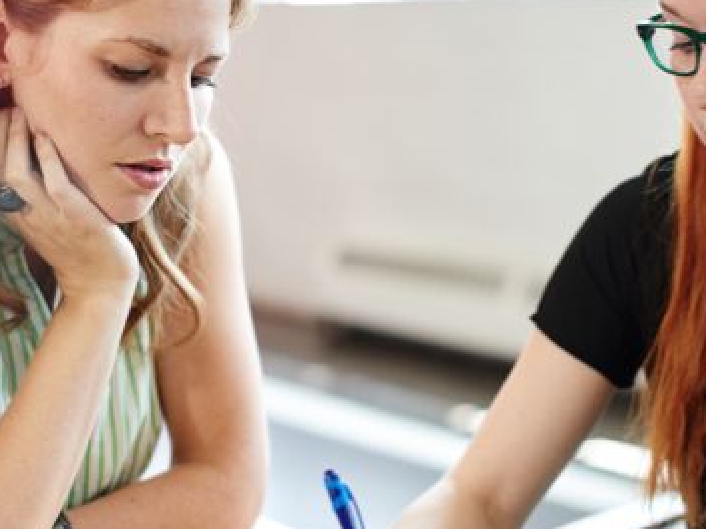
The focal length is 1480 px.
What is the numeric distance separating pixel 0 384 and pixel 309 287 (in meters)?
3.49

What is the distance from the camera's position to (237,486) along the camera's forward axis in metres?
1.21

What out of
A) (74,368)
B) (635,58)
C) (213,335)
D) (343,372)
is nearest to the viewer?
(74,368)

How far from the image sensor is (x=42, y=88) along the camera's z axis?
831 mm

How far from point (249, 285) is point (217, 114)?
3541 mm

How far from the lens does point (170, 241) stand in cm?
112

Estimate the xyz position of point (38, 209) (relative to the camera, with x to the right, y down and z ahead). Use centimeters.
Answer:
(-19, -3, 91)

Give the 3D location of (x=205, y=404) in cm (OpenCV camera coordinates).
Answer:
(-12, 12, 123)

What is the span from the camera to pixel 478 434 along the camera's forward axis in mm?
1373

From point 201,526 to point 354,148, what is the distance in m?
3.12

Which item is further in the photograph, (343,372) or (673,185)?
(343,372)

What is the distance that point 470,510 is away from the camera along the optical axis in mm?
1324

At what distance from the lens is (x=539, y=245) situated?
12.4ft

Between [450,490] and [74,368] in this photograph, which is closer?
[74,368]

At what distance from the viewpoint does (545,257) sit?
376 centimetres

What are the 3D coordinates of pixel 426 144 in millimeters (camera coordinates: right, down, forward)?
(199, -325, 4018)

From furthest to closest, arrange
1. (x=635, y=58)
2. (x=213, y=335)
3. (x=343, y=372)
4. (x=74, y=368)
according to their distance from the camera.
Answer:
(x=343, y=372)
(x=635, y=58)
(x=213, y=335)
(x=74, y=368)

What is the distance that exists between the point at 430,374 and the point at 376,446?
0.62m

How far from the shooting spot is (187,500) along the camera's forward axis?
117cm

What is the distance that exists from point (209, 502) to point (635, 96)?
2.44 meters

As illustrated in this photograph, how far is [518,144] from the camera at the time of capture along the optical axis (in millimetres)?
3740

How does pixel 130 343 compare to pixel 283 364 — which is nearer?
pixel 130 343

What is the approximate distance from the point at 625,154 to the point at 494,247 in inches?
21.0
